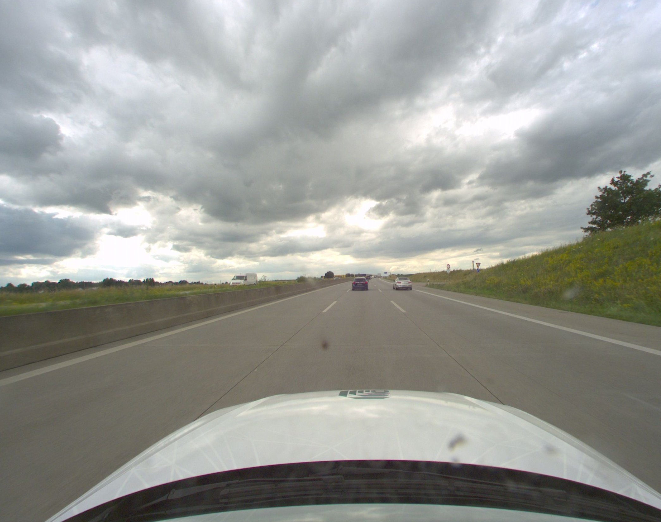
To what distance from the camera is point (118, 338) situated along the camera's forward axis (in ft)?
26.8

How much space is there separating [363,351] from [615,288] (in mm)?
15864

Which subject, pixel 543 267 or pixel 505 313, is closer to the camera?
pixel 505 313

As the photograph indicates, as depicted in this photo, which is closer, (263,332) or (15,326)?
(15,326)

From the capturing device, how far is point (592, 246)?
2195cm

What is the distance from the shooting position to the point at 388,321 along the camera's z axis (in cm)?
1014

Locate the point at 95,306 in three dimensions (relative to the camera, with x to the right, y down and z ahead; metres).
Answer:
(-5.70, 1.13, 8.09)

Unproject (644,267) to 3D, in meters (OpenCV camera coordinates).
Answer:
(16.38, 0.31, 14.47)

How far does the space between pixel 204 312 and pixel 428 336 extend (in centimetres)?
889

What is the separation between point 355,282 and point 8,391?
27585 millimetres

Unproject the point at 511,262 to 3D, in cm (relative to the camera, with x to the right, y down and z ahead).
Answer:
(1969, 19, 3156)

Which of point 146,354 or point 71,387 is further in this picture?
point 146,354

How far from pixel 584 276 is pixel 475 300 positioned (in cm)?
704

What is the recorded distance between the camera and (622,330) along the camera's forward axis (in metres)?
7.34

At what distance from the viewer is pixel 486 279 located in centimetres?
3176

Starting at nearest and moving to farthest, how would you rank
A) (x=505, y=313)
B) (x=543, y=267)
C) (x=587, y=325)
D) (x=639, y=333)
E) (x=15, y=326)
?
1. (x=15, y=326)
2. (x=639, y=333)
3. (x=587, y=325)
4. (x=505, y=313)
5. (x=543, y=267)

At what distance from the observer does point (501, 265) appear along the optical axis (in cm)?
3188

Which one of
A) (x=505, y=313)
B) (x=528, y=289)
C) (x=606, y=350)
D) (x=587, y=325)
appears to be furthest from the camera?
(x=528, y=289)

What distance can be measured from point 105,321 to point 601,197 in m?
37.0

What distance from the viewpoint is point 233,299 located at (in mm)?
15283

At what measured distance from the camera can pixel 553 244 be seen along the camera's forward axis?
27976 millimetres

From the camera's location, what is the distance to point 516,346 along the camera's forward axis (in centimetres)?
600

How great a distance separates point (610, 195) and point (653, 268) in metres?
18.1
